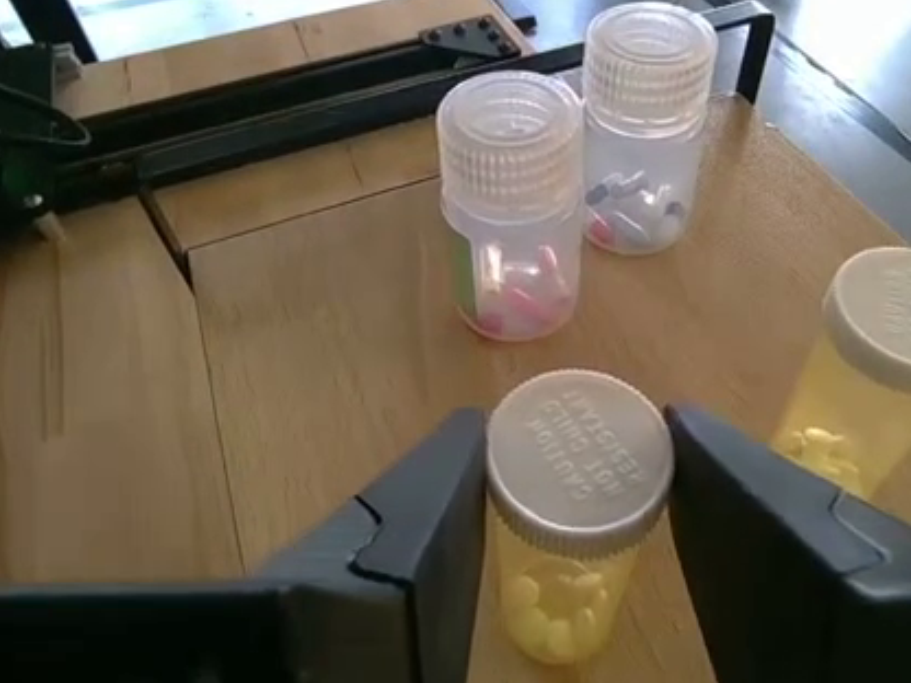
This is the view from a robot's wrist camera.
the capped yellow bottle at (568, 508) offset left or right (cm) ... 0.4 to the left
